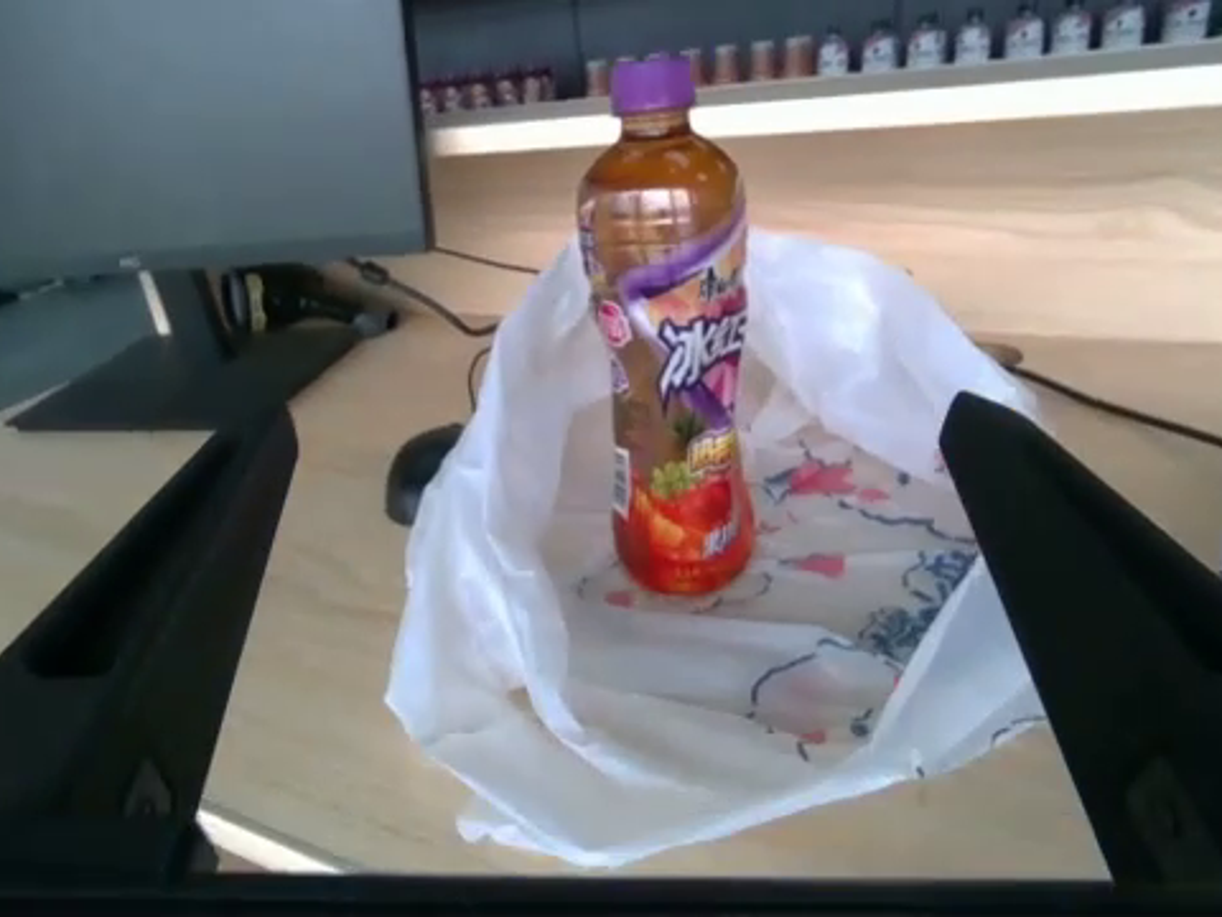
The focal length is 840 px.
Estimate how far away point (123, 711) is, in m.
0.071
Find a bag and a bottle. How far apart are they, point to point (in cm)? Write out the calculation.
Bag: pixel (645, 722), depth ≈ 29.8 cm
Bottle: pixel (660, 189), depth ≈ 30.0 cm
Offset across the image ≈ 19.0 cm
Depth offset = 30.0 − 29.8 = 0.2 cm
Straight-line distance = √(offset across the image² + depth offset²) = √(19.0² + 0.2²) = 19.0 cm
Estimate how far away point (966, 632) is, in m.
0.291
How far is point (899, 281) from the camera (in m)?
0.433
